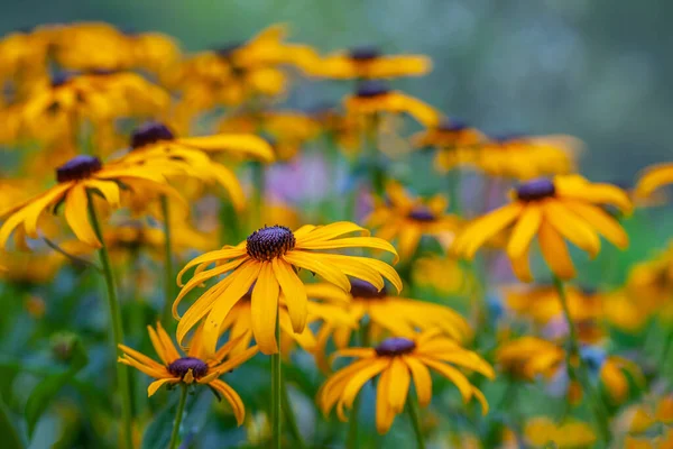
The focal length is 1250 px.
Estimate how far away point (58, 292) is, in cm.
64.5
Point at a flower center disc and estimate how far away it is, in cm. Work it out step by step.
Position in the image: (269, 243)
Endpoints: (247, 249), (293, 236)
Size in the image = √((293 − 247)² + (249 − 236)²) = 48 px
Real size ≈ 1.6 cm
Distance from the camera = focal length × real size / size in the image = 1250 × 1.6 / 48 = 41.7 cm
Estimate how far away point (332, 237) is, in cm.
41.6
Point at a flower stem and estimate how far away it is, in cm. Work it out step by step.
Position in the image: (581, 368)
Endpoints: (554, 276), (608, 445)
Size in the image = √((608 − 554)² + (445 − 276)²) = 177 px
Real size ≈ 7.1 cm
Distance from the camera = focal length × real size / size in the image = 1250 × 7.1 / 177 = 50.1 cm
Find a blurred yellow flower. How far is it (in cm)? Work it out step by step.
Position in the image: (551, 222)
Endpoints: (452, 247), (632, 207)
Size in the image = √((632 − 452)² + (247 − 207)²) = 184 px
Real size ≈ 7.3 cm
Distance from the camera = focal length × real size / size in the image = 1250 × 7.3 / 184 = 49.6 cm
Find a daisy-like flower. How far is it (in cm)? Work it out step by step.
Position in the image: (278, 277)
Endpoints: (173, 311), (386, 241)
Size in the image = √((386 − 173)² + (311 − 241)²) = 224 px
Real size ≈ 7.2 cm
Distance from the camera = focal length × real size / size in the image = 1250 × 7.2 / 224 = 40.2 cm
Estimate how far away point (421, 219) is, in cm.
59.8
